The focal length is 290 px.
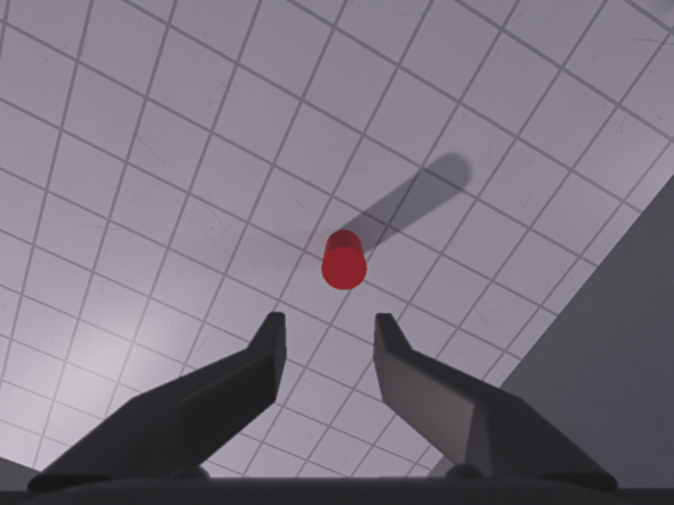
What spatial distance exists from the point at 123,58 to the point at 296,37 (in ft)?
0.38

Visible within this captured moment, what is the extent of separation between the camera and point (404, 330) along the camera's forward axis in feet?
0.80

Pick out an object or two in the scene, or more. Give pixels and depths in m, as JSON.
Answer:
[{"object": "cylinder", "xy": [344, 261], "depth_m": 0.174}]

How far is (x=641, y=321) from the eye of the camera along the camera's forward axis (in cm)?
99.7

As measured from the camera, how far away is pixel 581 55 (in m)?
0.19

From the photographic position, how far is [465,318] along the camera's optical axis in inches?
9.43

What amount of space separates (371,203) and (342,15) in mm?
119

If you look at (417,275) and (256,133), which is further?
(417,275)

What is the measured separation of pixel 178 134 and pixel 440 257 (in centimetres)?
20.9

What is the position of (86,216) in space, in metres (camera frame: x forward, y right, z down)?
(0.221, -0.189, -0.027)

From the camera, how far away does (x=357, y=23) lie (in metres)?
0.18

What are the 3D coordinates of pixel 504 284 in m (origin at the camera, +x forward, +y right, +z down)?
(0.231, 0.132, 0.025)

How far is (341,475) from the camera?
0.29m

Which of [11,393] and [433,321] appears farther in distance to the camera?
[11,393]

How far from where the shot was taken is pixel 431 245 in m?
0.22

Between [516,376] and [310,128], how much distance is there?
4.000 ft

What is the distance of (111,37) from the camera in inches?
7.42
